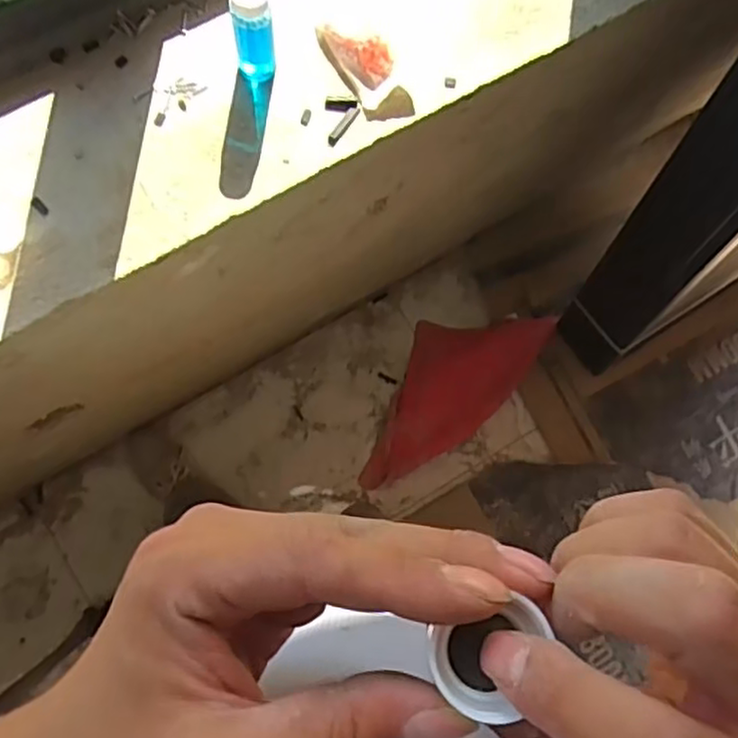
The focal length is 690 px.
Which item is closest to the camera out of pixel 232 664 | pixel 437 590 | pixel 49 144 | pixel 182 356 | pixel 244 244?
pixel 437 590

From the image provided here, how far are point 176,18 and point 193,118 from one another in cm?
10.2

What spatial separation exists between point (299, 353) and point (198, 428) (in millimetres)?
244

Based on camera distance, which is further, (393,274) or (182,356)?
(393,274)

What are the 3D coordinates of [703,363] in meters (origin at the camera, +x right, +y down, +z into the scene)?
(0.694, -0.012, 1.429)

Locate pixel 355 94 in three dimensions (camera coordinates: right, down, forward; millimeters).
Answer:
(-13, -259, 649)

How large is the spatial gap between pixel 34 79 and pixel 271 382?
0.80 m

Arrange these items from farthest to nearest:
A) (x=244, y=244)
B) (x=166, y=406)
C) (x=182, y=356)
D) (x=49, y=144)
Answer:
(x=166, y=406) > (x=182, y=356) > (x=244, y=244) > (x=49, y=144)

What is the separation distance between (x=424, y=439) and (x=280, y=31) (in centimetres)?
84.6

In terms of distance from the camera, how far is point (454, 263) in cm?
141.0

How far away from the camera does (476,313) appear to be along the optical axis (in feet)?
4.62

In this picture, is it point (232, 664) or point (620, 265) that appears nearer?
point (232, 664)

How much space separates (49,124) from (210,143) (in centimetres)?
14.4

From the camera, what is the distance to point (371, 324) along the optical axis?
1385 mm

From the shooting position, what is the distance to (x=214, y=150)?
637mm

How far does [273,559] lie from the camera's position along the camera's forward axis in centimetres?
17.7

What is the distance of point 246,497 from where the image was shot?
4.326 feet

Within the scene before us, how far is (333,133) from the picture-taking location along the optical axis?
0.65 m

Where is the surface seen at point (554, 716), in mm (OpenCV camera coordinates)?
(43, 80, 159)

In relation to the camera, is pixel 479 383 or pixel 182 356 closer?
pixel 182 356

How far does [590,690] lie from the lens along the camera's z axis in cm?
15.7

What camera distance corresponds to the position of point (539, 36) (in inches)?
26.49

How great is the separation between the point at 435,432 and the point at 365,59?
2.695 feet
